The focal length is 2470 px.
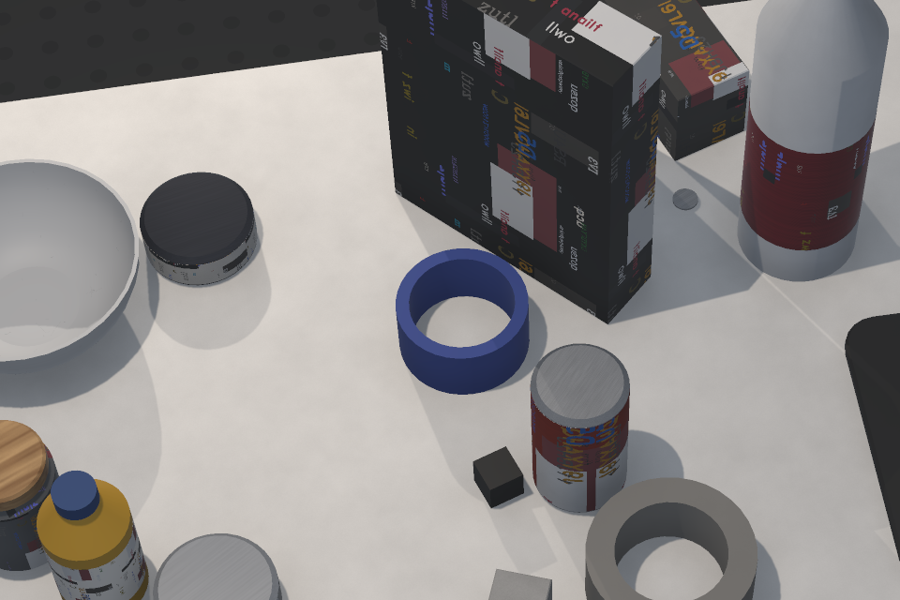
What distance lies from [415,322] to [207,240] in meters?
0.165

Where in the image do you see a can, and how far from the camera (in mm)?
[579, 427], 1623 mm

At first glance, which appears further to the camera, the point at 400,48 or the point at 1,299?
the point at 1,299

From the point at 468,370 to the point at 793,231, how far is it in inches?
10.00

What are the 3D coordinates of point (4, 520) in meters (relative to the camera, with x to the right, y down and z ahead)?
(-0.297, 0.147, 1.648)

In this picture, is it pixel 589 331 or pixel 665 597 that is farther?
pixel 589 331

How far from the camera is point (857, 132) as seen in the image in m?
1.689

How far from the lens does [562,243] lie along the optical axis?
1.767m

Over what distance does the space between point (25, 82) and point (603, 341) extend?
130.8cm

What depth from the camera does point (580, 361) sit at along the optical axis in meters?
1.647

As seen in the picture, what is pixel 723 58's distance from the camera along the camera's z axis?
1.848m

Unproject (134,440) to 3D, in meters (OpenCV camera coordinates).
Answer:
(-0.226, 0.100, 1.769)

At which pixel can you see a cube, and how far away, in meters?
(498, 477), 1.710 meters

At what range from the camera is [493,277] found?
1794 millimetres

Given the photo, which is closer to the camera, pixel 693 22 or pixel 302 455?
pixel 302 455

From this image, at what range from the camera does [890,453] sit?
1.727 metres

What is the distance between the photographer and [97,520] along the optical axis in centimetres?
161.3

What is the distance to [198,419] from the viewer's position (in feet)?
5.830

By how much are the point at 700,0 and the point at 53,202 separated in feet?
4.200
